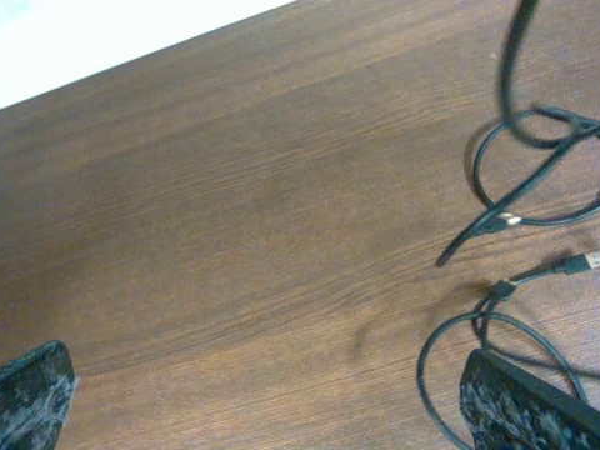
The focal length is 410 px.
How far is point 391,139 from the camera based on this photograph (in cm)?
47.0

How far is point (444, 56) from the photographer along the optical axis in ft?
1.645

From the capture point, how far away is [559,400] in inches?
2.83

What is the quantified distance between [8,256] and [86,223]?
0.362 feet

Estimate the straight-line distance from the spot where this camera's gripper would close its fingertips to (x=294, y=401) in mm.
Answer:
318

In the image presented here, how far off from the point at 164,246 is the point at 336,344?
22.1cm

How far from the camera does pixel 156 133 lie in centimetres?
51.9

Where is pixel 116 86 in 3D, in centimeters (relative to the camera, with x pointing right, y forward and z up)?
(-26.0, 55.8, 19.6)

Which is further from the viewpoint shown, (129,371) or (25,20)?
(25,20)

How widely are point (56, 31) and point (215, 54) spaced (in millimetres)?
205

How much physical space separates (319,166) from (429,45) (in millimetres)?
211

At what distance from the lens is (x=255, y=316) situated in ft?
1.367

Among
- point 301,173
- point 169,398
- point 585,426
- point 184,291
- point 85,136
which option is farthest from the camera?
point 85,136

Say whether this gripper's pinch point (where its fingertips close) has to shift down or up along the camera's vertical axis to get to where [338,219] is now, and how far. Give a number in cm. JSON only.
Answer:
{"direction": "up", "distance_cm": 4.0}

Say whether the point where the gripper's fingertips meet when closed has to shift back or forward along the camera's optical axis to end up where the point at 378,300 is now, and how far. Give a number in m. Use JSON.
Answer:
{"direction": "forward", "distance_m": 0.312}

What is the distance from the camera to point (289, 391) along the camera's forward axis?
1.269 feet

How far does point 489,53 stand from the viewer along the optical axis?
0.495 m

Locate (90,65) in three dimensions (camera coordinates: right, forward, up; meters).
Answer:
(-0.301, 0.561, 0.229)

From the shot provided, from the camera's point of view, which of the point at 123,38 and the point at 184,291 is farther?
the point at 123,38

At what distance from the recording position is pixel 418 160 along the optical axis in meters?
0.457

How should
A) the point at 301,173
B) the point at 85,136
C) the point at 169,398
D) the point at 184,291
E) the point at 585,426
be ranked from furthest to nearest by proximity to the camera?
1. the point at 85,136
2. the point at 301,173
3. the point at 184,291
4. the point at 169,398
5. the point at 585,426

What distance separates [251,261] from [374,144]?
19.3cm

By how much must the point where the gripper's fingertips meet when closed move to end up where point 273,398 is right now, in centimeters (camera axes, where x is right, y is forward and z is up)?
(-1.9, 29.1, -13.2)

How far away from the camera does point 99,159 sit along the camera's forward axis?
0.517m

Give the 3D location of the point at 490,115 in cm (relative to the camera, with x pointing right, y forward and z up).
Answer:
(21.2, 46.5, 12.2)

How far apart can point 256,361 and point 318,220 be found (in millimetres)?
161

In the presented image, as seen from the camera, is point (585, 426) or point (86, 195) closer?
point (585, 426)
